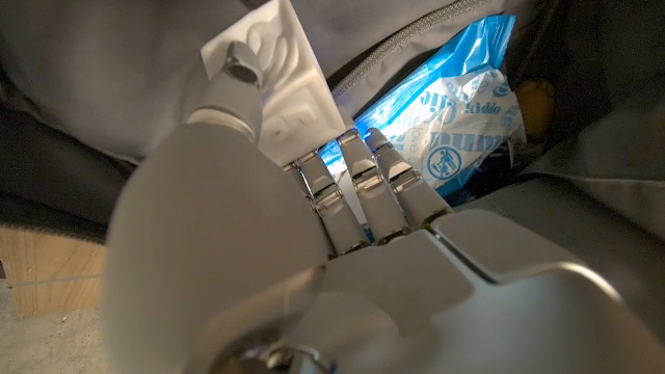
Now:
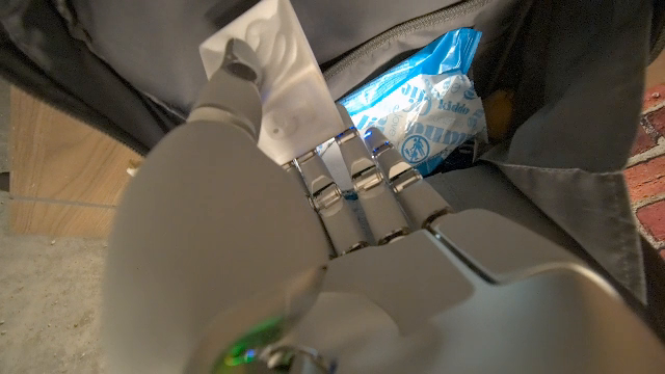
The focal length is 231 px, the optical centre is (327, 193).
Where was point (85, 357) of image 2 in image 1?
out of view
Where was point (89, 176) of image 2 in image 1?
[87, 249]
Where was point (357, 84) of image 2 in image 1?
[370, 100]
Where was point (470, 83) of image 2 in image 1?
[503, 78]
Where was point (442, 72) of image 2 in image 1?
[467, 71]
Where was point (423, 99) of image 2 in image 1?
[446, 105]
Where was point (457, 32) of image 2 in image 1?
[482, 22]
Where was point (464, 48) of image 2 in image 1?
[493, 38]
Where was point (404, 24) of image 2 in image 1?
[418, 21]
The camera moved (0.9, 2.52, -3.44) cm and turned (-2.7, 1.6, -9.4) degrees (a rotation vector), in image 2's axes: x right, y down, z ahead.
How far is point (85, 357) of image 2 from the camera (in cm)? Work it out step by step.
In image 1: out of view, so can't triangulate
Estimated depth ≈ 50.8 cm
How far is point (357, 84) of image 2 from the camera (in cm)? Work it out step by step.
In image 1: (370, 100)
Lens distortion: small, but non-square pixels can throw off triangulation
Estimated depth ≈ 21.1 cm
